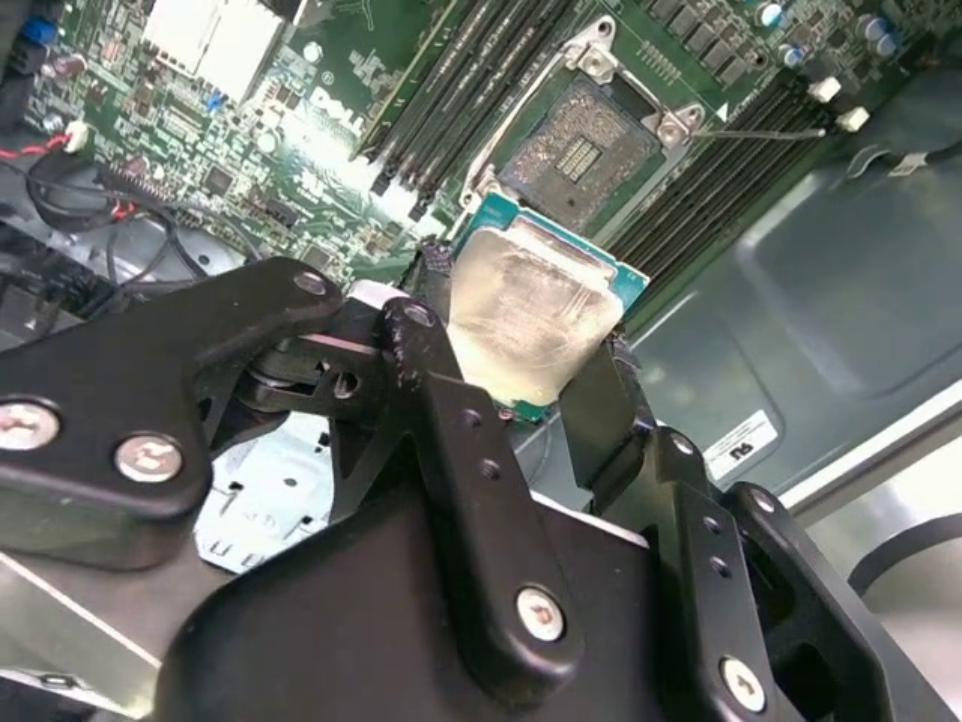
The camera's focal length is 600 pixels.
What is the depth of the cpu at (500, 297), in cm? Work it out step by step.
True span ≈ 4.1 cm
Edges: (451, 268), (591, 351)
Apparent span = √((591 − 451)² + (351 − 268)²) = 163 px
Depth = focal length × true span / apparent span = 600 × 4.1 / 163 = 15.1 cm
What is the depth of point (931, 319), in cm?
19.6
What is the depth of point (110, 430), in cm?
6.0
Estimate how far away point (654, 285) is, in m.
0.31
